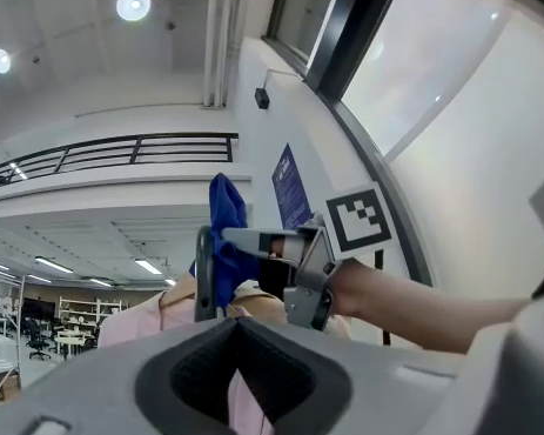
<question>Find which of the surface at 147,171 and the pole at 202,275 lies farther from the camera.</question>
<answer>The surface at 147,171</answer>
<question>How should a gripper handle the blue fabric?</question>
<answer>Pinch a fold gently and lift.</answer>
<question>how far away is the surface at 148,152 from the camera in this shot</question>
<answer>194 cm</answer>
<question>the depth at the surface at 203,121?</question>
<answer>262 cm</answer>
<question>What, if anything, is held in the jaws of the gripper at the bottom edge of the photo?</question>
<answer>The dark jaws at the bottom edge don't appear to be holding anything.</answer>
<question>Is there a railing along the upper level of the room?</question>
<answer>Yes, a dark railing.</answer>
